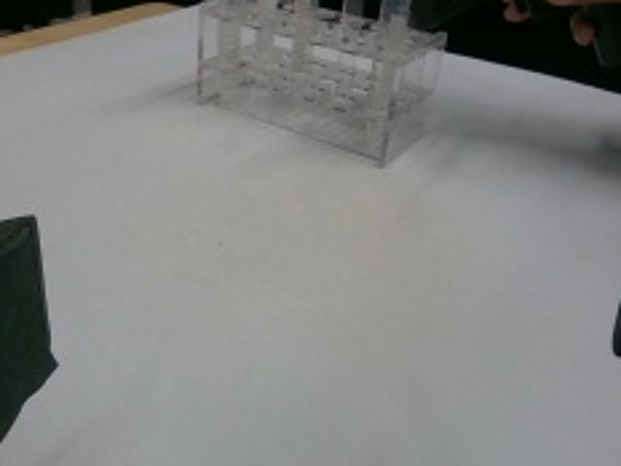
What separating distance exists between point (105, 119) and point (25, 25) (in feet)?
7.910

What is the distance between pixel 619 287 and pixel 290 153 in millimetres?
203

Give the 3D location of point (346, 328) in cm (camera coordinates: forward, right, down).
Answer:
(25.2, 1.5, 4.1)

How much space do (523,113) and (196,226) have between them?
321 mm

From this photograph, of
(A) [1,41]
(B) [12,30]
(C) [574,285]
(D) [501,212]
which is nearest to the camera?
(C) [574,285]

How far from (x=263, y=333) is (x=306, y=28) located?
232 mm

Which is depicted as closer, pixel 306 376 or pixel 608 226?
pixel 306 376

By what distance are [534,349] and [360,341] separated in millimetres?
76

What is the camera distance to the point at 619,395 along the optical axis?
9.43 inches

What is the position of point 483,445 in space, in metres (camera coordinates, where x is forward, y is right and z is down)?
(0.210, 0.060, 0.075)

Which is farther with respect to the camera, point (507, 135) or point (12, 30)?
point (12, 30)

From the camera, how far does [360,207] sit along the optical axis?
0.337m

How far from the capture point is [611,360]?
0.839ft

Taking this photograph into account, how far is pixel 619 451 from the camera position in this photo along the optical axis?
216 mm

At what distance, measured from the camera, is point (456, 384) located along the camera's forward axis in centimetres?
23.3

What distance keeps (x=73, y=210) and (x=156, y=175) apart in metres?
0.057

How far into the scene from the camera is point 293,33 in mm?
379

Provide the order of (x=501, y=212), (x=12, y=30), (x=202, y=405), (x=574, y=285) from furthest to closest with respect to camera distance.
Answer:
(x=12, y=30), (x=501, y=212), (x=574, y=285), (x=202, y=405)

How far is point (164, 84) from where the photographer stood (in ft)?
1.509

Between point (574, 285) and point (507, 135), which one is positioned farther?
point (507, 135)

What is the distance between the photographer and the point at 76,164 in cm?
33.8

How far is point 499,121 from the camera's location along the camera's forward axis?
473 millimetres

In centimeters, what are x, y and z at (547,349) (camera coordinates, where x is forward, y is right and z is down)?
(25.7, 10.1, 5.0)
